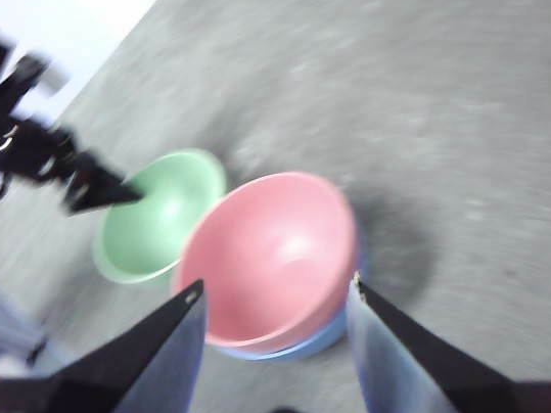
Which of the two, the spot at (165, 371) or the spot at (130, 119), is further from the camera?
The spot at (130, 119)
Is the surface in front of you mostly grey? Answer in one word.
Yes
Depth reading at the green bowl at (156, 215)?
53 centimeters
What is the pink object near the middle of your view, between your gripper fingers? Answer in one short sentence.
It is a pink bowl.
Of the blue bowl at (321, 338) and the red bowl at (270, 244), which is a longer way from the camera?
The red bowl
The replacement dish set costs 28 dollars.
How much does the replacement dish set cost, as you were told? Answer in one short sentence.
The replacement dish set costs 28 dollars.
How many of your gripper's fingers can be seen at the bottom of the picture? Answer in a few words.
Two fingers.
